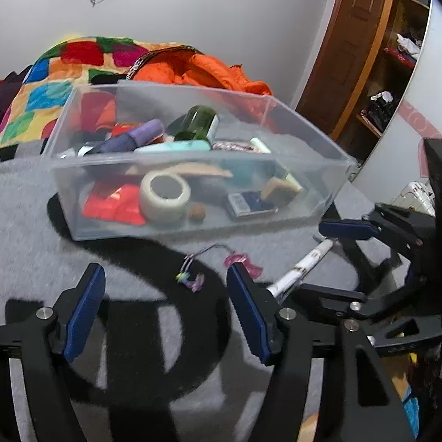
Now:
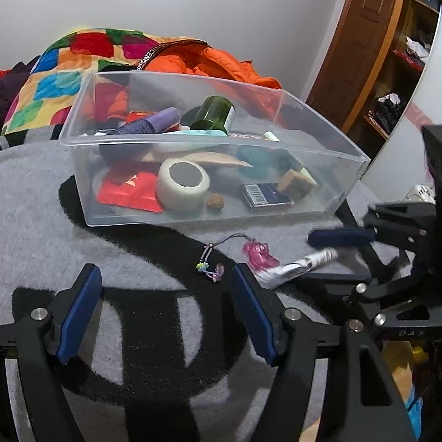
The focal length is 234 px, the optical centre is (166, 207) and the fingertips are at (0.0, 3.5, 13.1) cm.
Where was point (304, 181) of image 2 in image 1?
[288, 188]
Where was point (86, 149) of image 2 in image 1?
[66, 169]
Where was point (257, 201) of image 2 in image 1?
[240, 210]
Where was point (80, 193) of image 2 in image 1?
[65, 210]
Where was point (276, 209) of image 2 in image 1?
[259, 217]
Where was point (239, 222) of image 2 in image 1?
[221, 232]
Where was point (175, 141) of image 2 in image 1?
[156, 155]
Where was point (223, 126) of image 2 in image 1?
[206, 136]
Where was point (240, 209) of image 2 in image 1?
[222, 218]
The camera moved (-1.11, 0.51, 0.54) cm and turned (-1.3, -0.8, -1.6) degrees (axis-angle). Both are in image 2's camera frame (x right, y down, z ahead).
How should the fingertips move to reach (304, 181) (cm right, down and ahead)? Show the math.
Match in image 1: (288, 188)
Lens distortion: too large to triangulate
Depth ≈ 16.6 cm
Right of the camera ≈ 11.2 cm
Down from the camera ≈ -2.1 cm
From the fingertips = (right, down, depth) - fingertips = (11.2, -2.1, 16.6) - (0.0, 3.5, 13.1) = (11.2, -5.6, 3.5) cm
If I closed now, would that point be between the fingertips? no
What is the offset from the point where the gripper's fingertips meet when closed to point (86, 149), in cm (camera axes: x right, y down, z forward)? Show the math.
Match in image 1: (66, 169)
Lens distortion: too large to triangulate
Depth ≈ 11.4 cm
Right of the camera ≈ -4.2 cm
Down from the camera ≈ -3.0 cm
From the fingertips = (right, down, depth) - fingertips = (-4.2, -3.0, 11.4) - (0.0, 3.5, 13.1) = (-4.2, -6.5, -1.7) cm
If I closed now, would that point be between the fingertips? no
